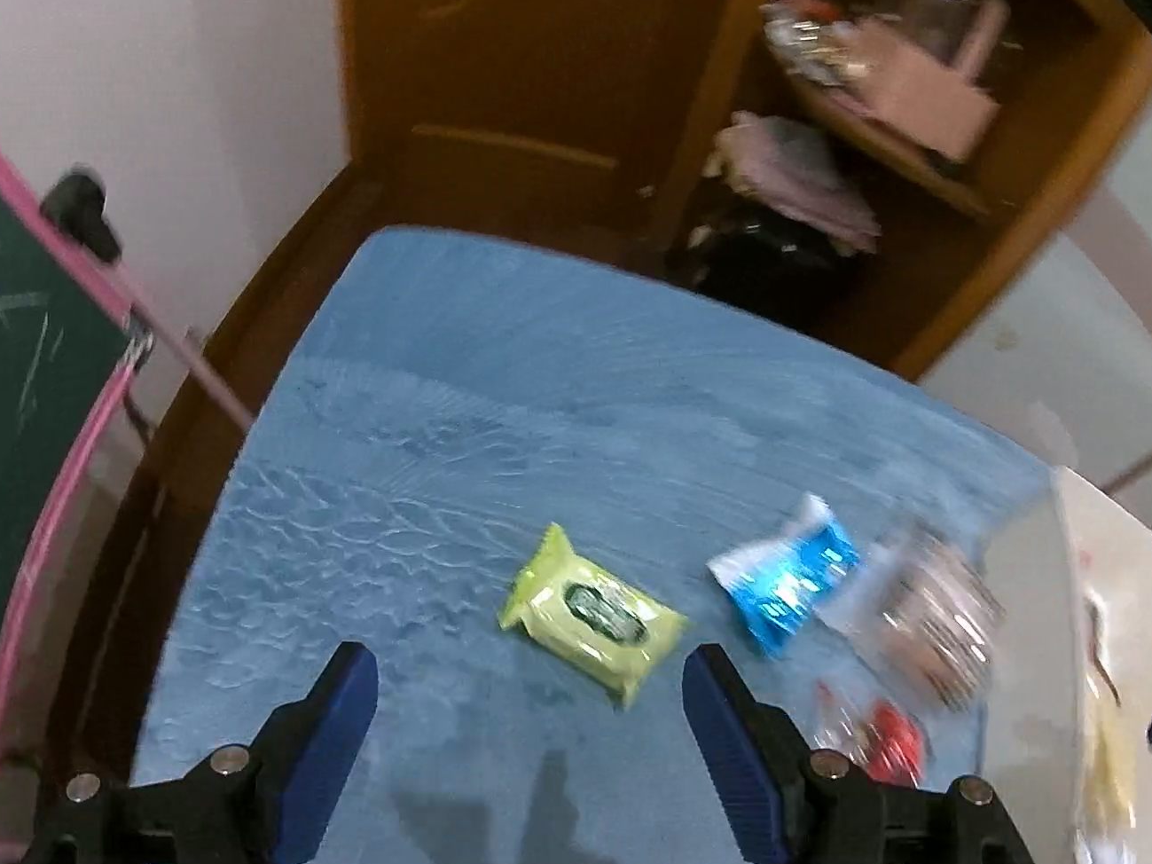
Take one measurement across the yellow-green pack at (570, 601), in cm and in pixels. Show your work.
Real span ≈ 6.7 cm
Opposite edges: (521, 571), (659, 658)
Span in the image = √((659 - 521)² + (658 - 571)²) = 163 px
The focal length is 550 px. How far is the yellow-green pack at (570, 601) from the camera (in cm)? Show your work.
Distance = focal length × real span / span in the image = 550 × 6.7 / 163 = 22.6 cm
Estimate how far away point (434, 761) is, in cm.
19.9
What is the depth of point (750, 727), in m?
0.084
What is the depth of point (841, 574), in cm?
23.3
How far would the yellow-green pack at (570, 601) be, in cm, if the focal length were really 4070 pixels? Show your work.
Distance = focal length × real span / span in the image = 4070 × 6.7 / 163 = 167.3 cm
